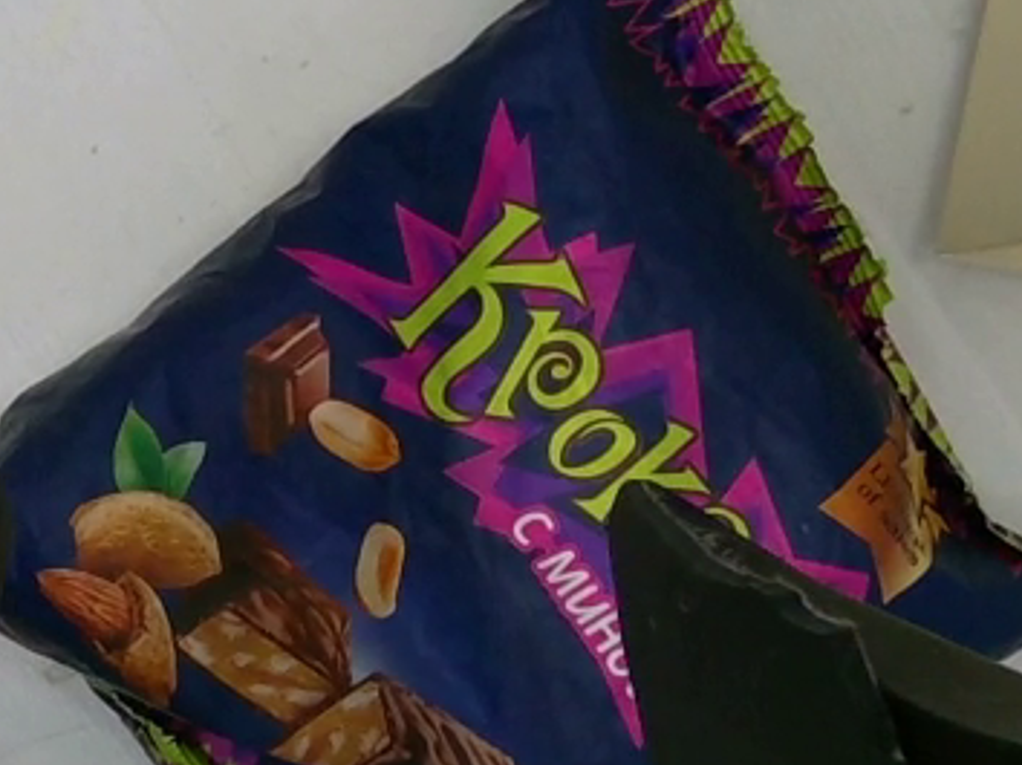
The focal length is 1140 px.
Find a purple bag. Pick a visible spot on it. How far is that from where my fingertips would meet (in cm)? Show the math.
Where the fingertips would meet: at (305, 507), depth ≈ 14.9 cm
Purple bag: at (526, 451), depth ≈ 22.1 cm
Forward = object depth − fingertip depth = 22.1 − 14.9 = 7.2 cm
Right of the fingertips ≈ 4.0 cm
Down from the fingertips ≈ -0.3 cm
Straight-line distance = √(forward² + right² + down²) = √(7.2² + 4.0² + (-0.3)²) = 8.2 cm
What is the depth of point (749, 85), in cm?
25.1
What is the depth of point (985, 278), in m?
0.279
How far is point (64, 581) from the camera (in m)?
0.228
